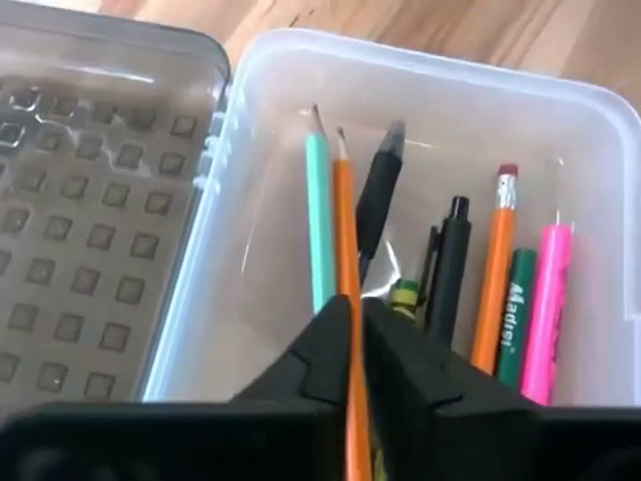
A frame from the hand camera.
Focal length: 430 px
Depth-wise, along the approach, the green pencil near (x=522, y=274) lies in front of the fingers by 3.9 cm.
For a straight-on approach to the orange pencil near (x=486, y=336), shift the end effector 4.3 cm right and 2.1 cm down.
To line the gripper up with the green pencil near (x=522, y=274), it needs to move 5.8 cm right.
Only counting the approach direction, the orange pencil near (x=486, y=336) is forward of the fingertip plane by 2.6 cm.
